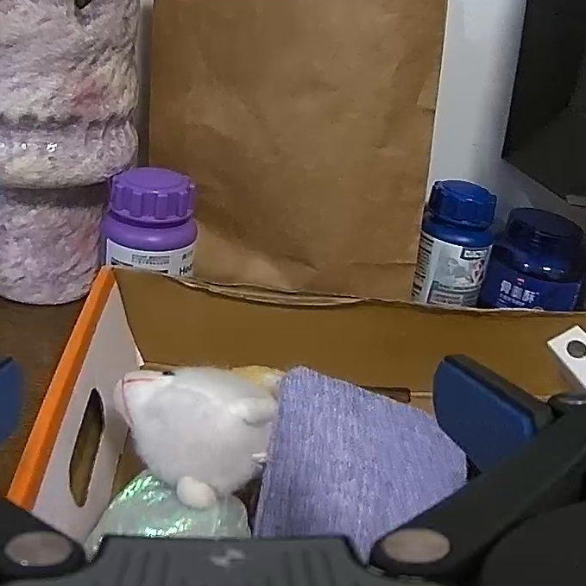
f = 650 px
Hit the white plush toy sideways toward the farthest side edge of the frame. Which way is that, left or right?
Right.
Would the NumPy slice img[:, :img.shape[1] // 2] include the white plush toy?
Yes.
